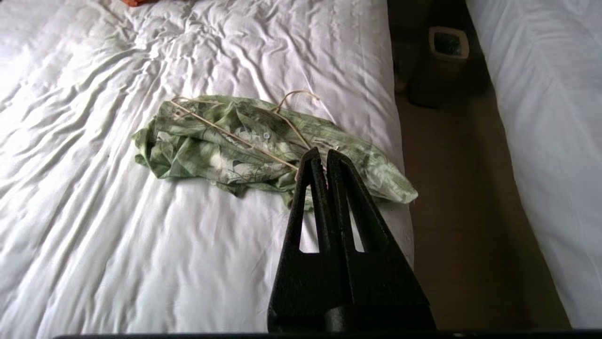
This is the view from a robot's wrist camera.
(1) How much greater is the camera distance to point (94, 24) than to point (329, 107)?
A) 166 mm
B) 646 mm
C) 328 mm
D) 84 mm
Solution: A) 166 mm
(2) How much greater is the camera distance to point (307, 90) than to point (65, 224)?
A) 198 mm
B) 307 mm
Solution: A) 198 mm
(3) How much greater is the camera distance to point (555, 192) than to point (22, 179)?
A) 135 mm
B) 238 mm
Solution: B) 238 mm
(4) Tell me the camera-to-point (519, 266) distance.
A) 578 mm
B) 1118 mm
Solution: B) 1118 mm
